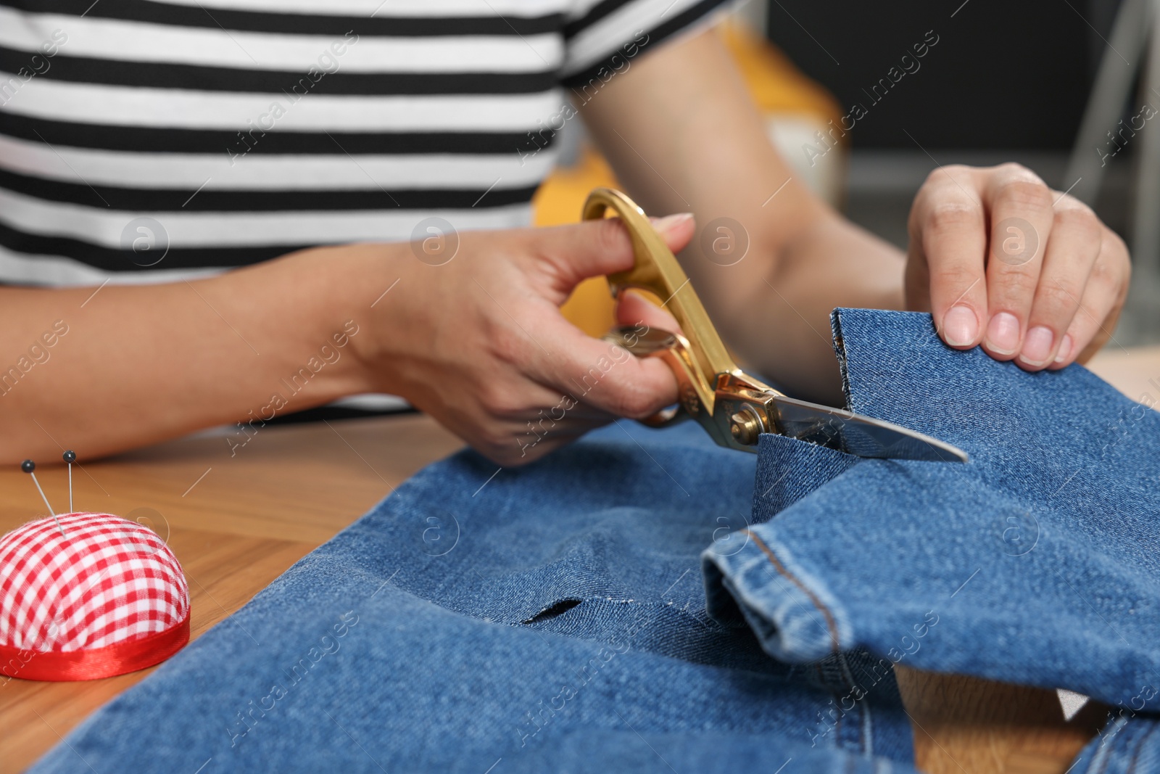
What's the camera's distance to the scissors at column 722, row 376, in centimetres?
approximately 63 centimetres
